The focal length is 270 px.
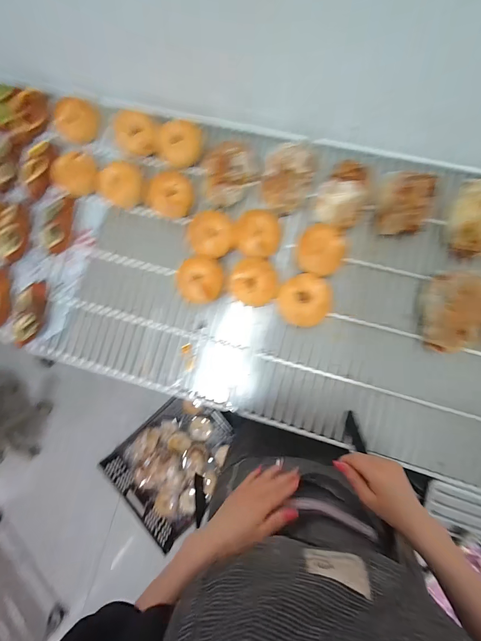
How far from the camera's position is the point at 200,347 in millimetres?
585

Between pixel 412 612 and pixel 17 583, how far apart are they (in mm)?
1794

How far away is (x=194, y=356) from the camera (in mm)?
583

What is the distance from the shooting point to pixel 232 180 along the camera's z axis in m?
0.562

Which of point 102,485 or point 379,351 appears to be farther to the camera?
point 102,485

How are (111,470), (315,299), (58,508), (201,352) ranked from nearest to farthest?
(315,299)
(201,352)
(111,470)
(58,508)

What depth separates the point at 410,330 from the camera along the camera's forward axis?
1.764 feet

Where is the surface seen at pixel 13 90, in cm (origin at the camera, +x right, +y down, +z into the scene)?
(-50.3, -51.0, 60.6)

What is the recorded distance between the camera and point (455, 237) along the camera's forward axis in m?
0.529

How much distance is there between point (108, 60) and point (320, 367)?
1.077 m

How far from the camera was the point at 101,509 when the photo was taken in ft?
4.306

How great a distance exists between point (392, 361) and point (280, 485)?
0.324 m

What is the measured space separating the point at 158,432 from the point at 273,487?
96.5 cm

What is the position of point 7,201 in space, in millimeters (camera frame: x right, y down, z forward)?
(-517, -264, 608)

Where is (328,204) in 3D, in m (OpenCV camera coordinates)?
(0.171, -0.226, 0.534)

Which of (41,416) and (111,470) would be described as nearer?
(111,470)

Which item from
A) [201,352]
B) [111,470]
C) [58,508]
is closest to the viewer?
[201,352]

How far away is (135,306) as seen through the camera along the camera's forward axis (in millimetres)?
595

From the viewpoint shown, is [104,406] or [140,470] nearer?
[140,470]

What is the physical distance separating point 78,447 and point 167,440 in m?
0.519

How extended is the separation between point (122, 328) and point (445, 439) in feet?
2.187

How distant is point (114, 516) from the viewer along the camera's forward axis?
1269 mm

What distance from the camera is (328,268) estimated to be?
527 millimetres
